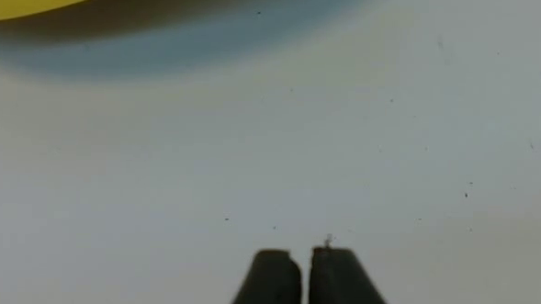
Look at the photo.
[INFO] farther of point (x=536, y=182) and point (x=255, y=106): Point (x=255, y=106).
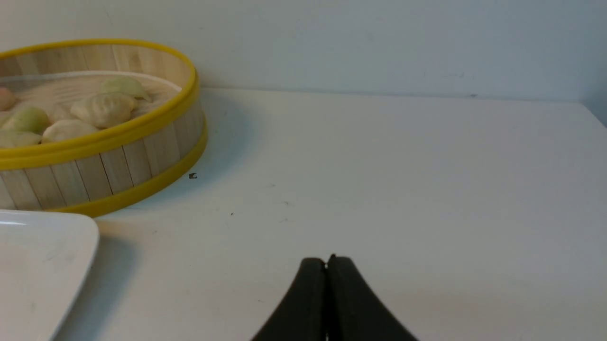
[INFO] farther of the basket at (x=109, y=165) and point (x=136, y=65): Point (x=136, y=65).
